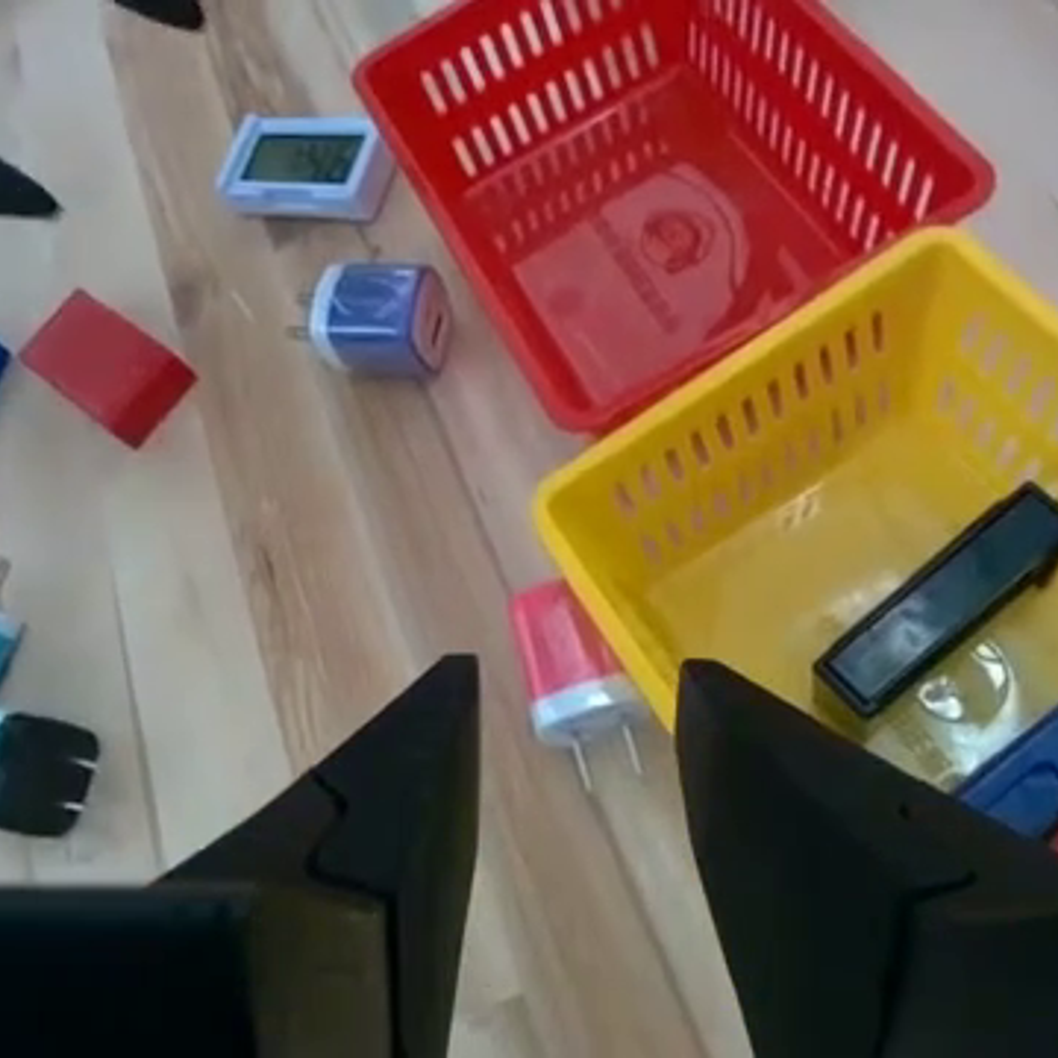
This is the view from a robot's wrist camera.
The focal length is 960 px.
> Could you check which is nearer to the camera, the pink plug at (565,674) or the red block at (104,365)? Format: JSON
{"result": "pink plug"}
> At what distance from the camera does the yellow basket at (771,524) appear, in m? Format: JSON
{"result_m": 0.25}
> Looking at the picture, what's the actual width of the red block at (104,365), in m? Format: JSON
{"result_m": 0.04}
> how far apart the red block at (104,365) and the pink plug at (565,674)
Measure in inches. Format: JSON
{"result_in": 8}
